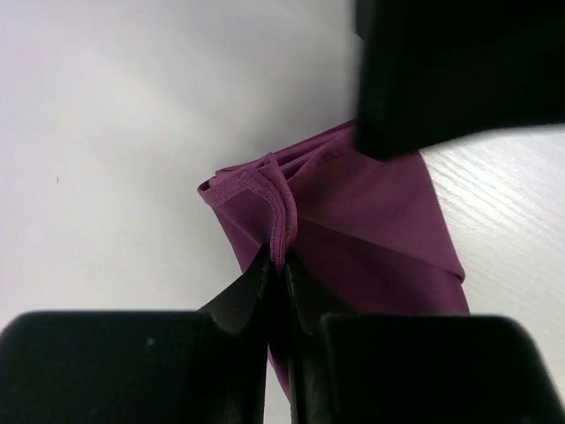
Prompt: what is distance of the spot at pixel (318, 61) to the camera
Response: 15.1 cm

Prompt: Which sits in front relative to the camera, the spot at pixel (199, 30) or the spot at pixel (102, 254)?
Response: the spot at pixel (199, 30)

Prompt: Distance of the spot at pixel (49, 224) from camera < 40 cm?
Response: yes

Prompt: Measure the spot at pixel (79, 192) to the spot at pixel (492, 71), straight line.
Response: 21.3 cm

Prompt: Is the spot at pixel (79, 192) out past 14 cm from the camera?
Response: yes

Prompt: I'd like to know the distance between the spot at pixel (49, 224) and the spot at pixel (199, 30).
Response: 14.9 cm

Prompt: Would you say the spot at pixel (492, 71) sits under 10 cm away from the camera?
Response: yes

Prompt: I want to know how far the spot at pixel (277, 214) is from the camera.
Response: 13.0 cm

